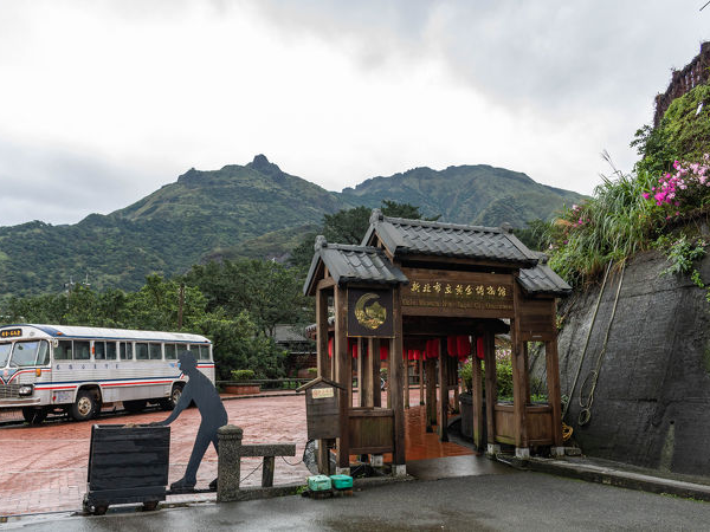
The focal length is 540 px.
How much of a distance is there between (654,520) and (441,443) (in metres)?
6.28

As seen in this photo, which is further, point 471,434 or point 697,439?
point 471,434

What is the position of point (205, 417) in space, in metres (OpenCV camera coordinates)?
(-2.06, 2.10, 7.38)

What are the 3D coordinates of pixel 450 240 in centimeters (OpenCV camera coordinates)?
(164, -44, 928)

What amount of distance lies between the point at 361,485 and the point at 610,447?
460 cm

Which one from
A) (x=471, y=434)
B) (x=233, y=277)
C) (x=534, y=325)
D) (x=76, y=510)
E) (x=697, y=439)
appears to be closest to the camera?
(x=76, y=510)

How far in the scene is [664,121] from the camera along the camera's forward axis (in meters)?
17.1

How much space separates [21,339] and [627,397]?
16513 mm

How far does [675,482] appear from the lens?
6952 millimetres

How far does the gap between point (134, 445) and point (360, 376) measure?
6.00m

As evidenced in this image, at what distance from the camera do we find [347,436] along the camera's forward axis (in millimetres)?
7952

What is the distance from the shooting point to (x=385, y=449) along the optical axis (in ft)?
26.9

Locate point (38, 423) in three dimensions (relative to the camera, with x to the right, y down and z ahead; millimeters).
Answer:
(-10038, 5010, 16905)

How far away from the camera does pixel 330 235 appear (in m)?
46.0

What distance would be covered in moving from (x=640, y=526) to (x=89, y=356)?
16.7 meters

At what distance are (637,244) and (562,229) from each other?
380cm

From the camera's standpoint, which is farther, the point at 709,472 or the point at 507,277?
the point at 507,277

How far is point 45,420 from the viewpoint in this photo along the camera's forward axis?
17916 mm

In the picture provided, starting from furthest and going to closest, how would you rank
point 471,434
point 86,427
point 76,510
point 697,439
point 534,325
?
point 86,427
point 471,434
point 534,325
point 697,439
point 76,510

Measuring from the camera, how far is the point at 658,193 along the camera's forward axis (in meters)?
11.1

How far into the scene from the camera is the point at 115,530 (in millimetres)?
5671

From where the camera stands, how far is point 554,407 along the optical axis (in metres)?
9.45

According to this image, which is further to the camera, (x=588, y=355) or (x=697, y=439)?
(x=588, y=355)
